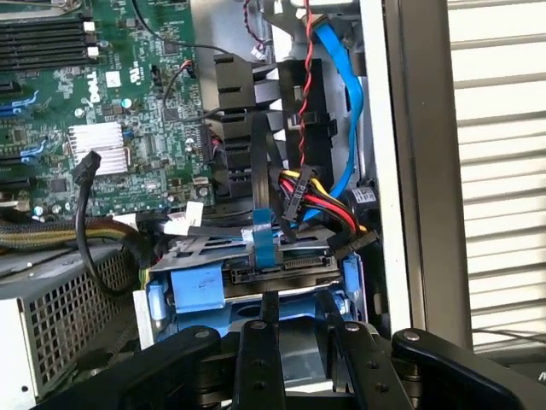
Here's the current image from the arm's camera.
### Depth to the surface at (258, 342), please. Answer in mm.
~97 mm.

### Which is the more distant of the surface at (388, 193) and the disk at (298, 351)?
The disk at (298, 351).

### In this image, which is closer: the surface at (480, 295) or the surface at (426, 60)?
The surface at (426, 60).

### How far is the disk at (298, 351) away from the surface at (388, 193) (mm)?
~118 mm.

